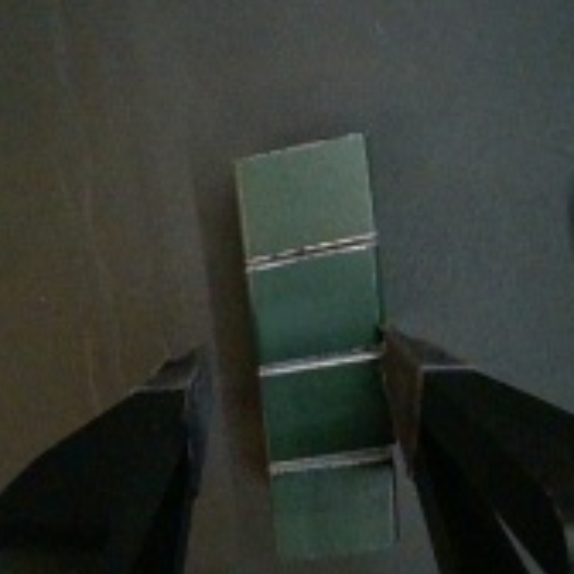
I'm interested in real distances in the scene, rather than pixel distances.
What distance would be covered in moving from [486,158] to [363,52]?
0.051 metres

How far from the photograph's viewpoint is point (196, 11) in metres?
0.186

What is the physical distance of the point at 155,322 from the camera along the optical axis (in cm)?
19.3

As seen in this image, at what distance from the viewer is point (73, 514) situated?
0.247 ft

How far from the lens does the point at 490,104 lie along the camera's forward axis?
0.187 meters

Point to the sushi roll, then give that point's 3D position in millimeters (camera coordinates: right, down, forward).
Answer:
(316, 343), at (8, 12, 155)

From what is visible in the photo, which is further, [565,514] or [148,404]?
[148,404]

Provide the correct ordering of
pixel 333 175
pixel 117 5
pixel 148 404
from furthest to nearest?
1. pixel 117 5
2. pixel 333 175
3. pixel 148 404

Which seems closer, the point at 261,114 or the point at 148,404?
the point at 148,404

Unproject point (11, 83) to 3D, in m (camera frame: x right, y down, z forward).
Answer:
(-0.098, -0.054, 0.188)

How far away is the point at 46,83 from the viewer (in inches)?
7.38

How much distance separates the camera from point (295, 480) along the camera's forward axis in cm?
15.6

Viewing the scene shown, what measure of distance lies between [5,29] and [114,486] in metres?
0.157

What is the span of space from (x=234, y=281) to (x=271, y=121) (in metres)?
0.044

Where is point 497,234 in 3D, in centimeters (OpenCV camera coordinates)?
(7.4, -1.4, 19.0)

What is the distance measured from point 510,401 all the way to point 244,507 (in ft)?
0.401

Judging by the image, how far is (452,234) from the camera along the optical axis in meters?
0.190

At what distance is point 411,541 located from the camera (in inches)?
7.80
